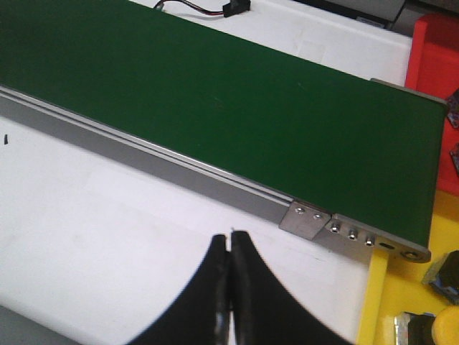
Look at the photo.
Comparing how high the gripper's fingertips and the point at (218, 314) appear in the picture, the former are higher.
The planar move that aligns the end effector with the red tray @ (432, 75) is 256 millimetres right and 18 millimetres up.
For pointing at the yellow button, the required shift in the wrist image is down.
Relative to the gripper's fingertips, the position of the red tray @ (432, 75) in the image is higher.
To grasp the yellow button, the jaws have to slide right.
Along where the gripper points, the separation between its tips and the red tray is 369 millimetres.
